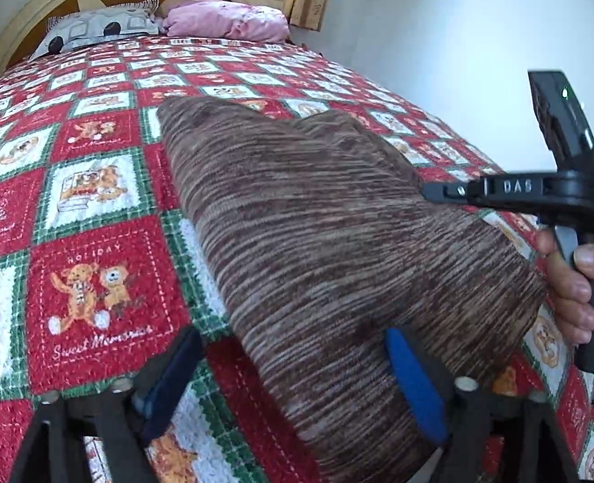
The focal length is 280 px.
Compare the depth of pixel (337, 66) and pixel (485, 364); which is closer to the camera?
Answer:
pixel (485, 364)
Compare the depth of pixel (135, 60) and pixel (263, 260); which is closer to the camera?
Answer:
pixel (263, 260)
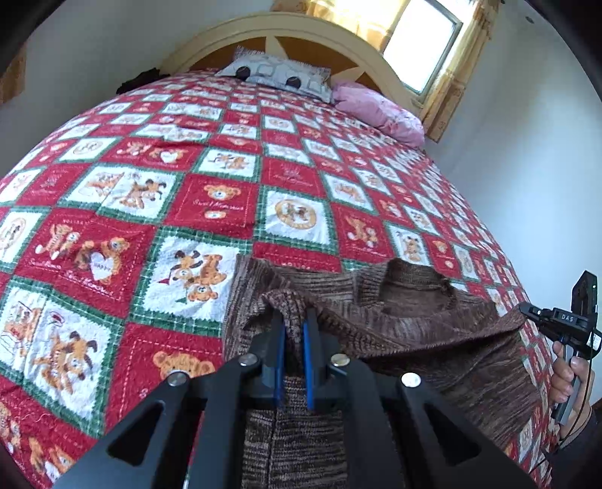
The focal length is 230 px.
Compare the depth of pixel (476, 186) and pixel (432, 244); which is closer to the camera?
Answer:
pixel (432, 244)
Compare the depth of pixel (487, 245) and pixel (407, 102); which is closer to the camera?
Answer:
pixel (487, 245)
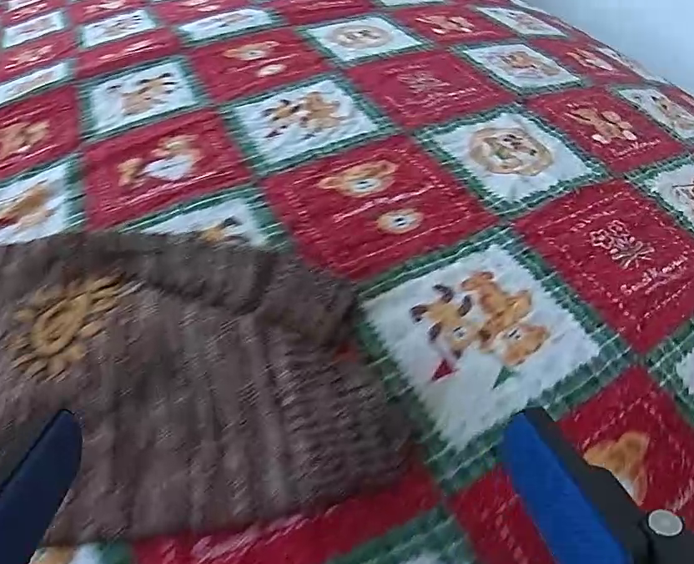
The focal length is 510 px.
Compare the depth of pixel (264, 407) and pixel (618, 500); which is closer to the camera?
Answer:
pixel (618, 500)
Compare the depth of pixel (312, 299) and pixel (263, 54); which is closer to the camera?
Answer:
pixel (312, 299)
